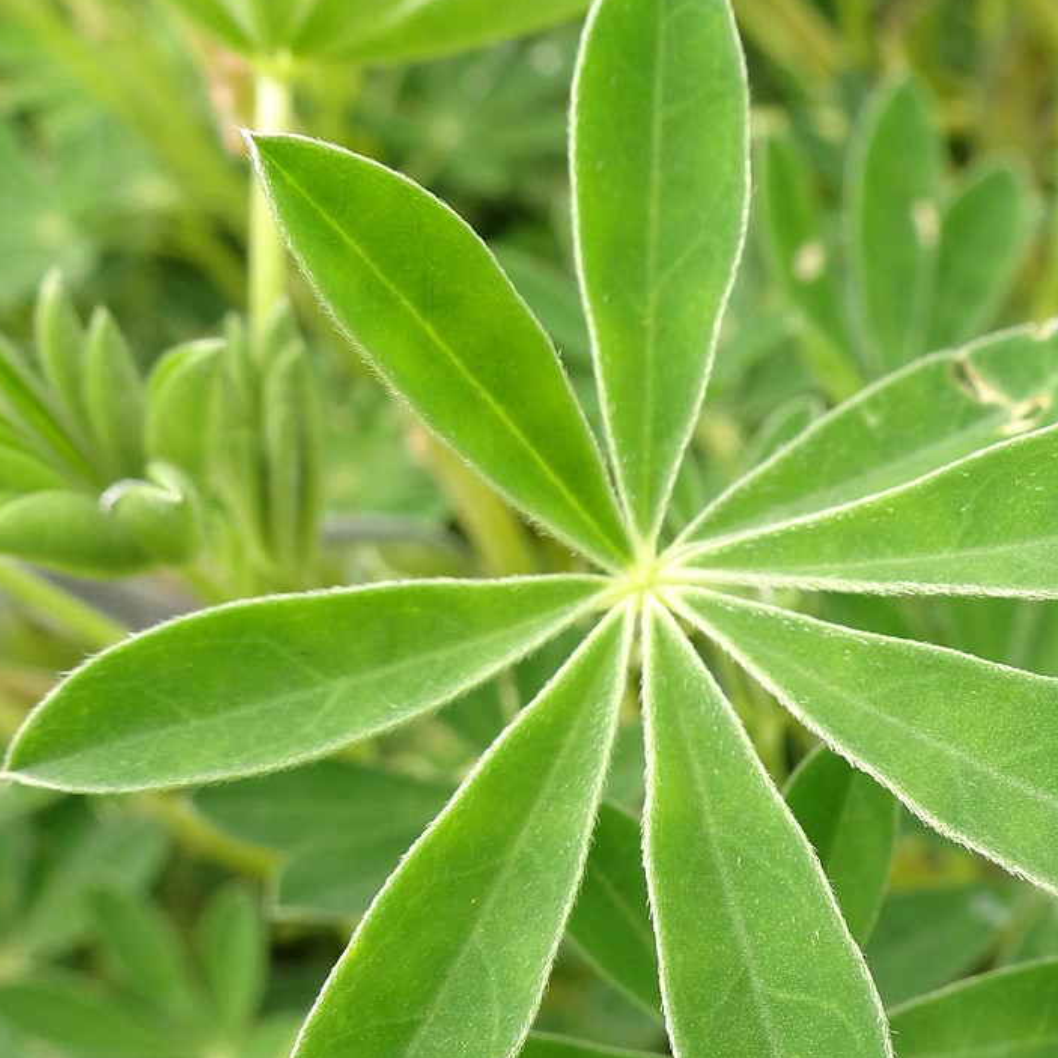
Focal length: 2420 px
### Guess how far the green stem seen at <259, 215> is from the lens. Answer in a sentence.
The green stem seen at <259, 215> lies at roughly 17.2 cm from the camera.

